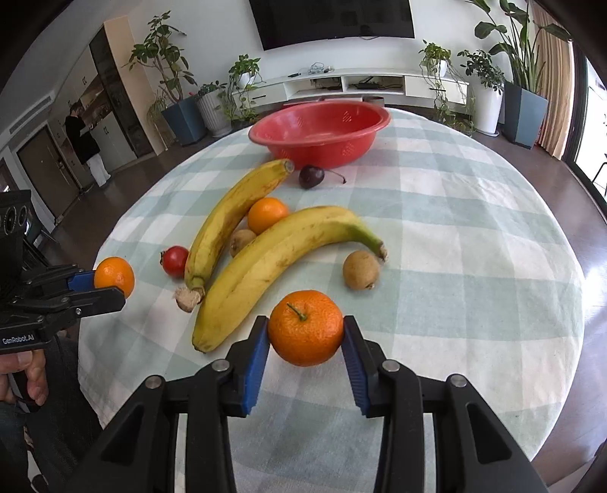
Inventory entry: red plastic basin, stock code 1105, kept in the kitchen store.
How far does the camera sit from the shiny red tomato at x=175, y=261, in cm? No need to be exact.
19 cm

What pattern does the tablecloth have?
It has a checked pattern in pale green and white.

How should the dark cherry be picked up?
Gently, with a light grip.

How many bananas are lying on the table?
There are two bananas on the table.

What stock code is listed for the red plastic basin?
The stock code listed for the basin is 1105.

